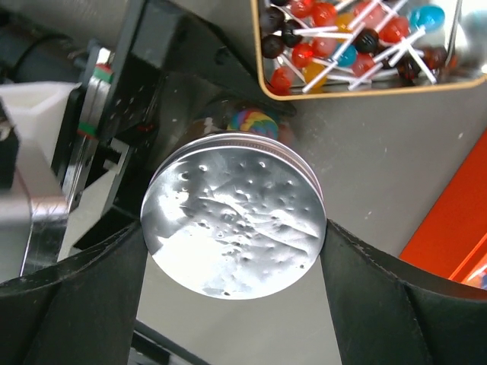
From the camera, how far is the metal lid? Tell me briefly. Maybe 0.131 meters.
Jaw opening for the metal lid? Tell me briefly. About 0.079 meters across.
